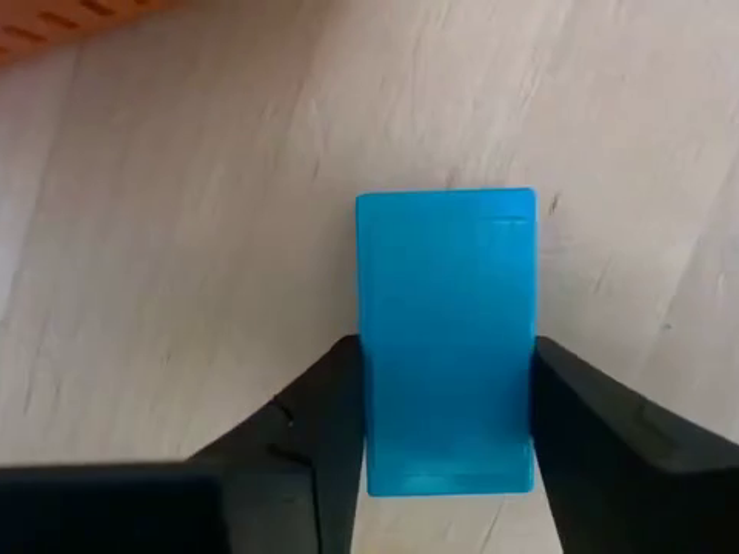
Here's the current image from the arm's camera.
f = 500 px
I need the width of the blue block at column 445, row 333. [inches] 1.3 in
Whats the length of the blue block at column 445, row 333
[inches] 2.4 in
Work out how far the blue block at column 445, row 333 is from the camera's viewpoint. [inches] 3.8 in
